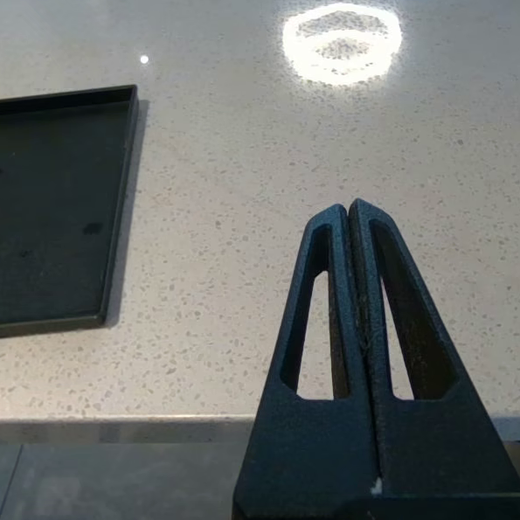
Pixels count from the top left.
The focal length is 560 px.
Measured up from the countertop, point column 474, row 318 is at 0.0 centimeters.
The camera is 30.0 centimeters above the countertop.
